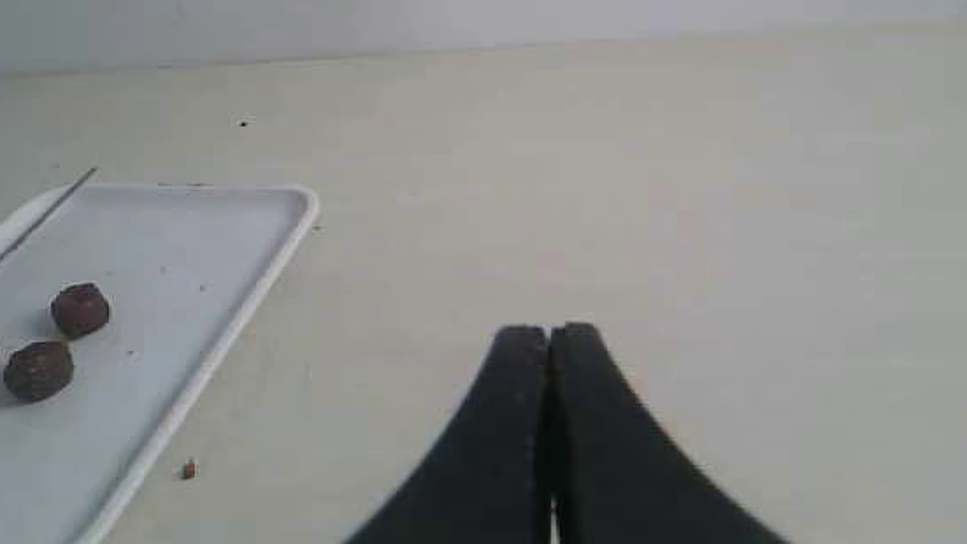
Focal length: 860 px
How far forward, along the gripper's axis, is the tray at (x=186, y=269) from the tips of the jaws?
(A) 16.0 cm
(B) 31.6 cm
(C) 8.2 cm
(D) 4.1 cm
(B)
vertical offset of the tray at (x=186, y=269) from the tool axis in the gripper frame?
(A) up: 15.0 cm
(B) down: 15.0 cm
(B)
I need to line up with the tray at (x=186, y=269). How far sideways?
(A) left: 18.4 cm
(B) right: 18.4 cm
(A)
